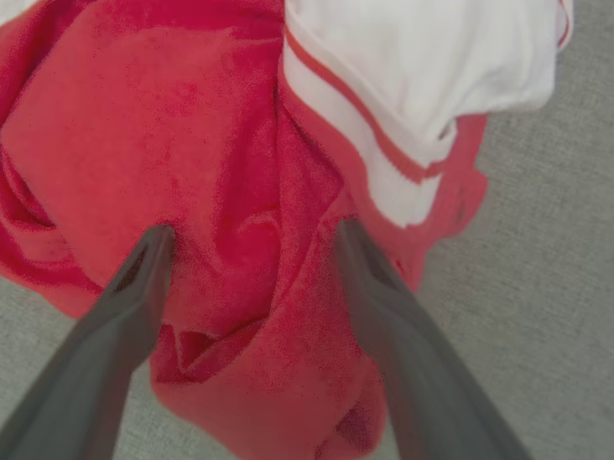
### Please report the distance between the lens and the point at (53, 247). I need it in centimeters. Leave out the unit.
13.1

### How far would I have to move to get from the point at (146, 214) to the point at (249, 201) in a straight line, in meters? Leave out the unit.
0.030

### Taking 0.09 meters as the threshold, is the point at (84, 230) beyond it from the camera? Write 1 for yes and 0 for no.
1

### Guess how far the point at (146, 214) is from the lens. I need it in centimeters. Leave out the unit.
11.4

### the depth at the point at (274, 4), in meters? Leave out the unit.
0.126

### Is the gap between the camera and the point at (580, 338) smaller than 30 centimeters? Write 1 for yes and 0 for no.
1

